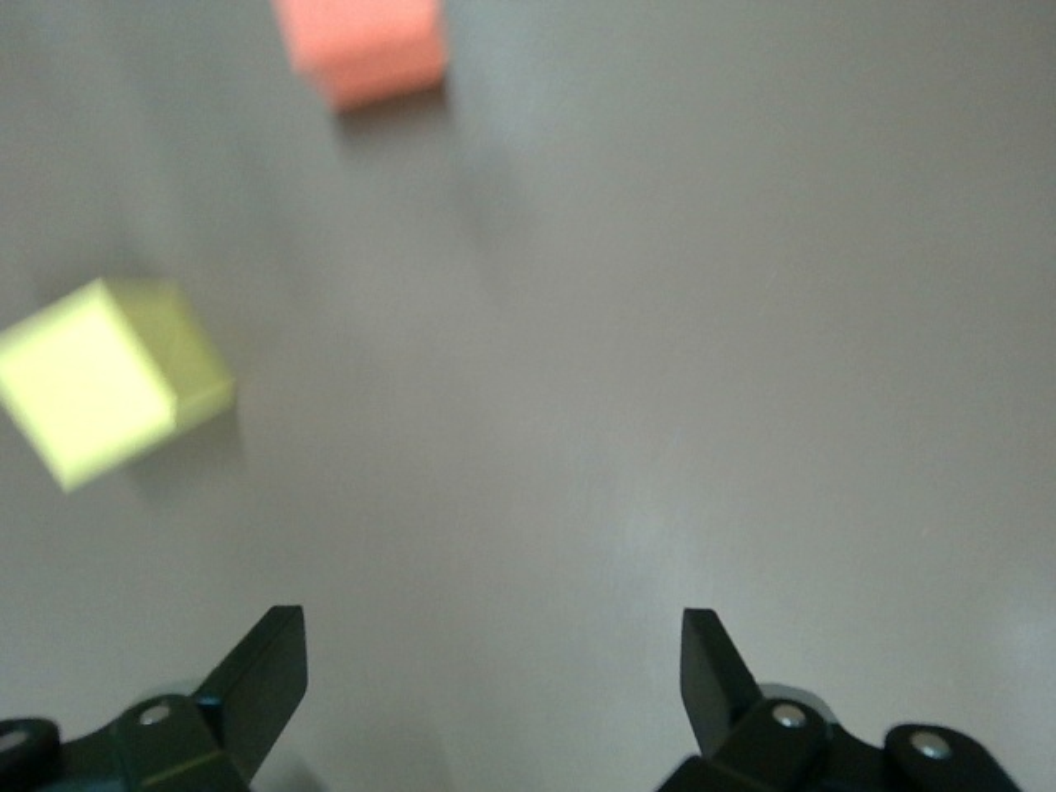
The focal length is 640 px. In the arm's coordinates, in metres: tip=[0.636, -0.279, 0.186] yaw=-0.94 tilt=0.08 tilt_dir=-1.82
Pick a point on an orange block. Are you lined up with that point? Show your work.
Orange block: at (365, 50)
Going straight down, the gripper lands at: (496, 465)
Error right in the picture ~ -0.052 m
Error up in the picture ~ 0.197 m
Picture right, in the arm's axes = (cos(yaw), sin(yaw)) = (cos(-0.94), sin(-0.94)) = (0.590, -0.808)
Picture up, in the arm's axes = (-sin(yaw), cos(yaw)) = (0.808, 0.590)
Move = error right * picture right + error up * picture up = -0.052 * (0.590, -0.808) + 0.197 * (0.808, 0.590) = (0.128, 0.158) m
Target = tip + move = (0.636, -0.279) + (0.128, 0.158) = (0.764, -0.121) m
Distance to move = sqrt(0.128**2 + 0.158**2) = 0.203 m
Lined up (within 0.02 m)? 0.203 >= 0.02, so no
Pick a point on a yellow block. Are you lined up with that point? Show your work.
Yellow block: at (111, 372)
Going straight down, the gripper lands at: (496, 465)
Error right in the picture ~ -0.165 m
Error up in the picture ~ 0.060 m
Picture right, in the arm's axes = (cos(yaw), sin(yaw)) = (cos(-0.94), sin(-0.94)) = (0.590, -0.808)
Picture up, in the arm's axes = (-sin(yaw), cos(yaw)) = (0.808, 0.590)
Move = error right * picture right + error up * picture up = -0.165 * (0.590, -0.808) + 0.060 * (0.808, 0.590) = (-0.049, 0.169) m
Target = tip + move = (0.636, -0.279) + (-0.049, 0.169) = (0.587, -0.110) m
Distance to move = sqrt((-0.049)**2 + 0.169**2) = 0.176 m
Lined up (within 0.02 m)? 0.176 >= 0.02, so no
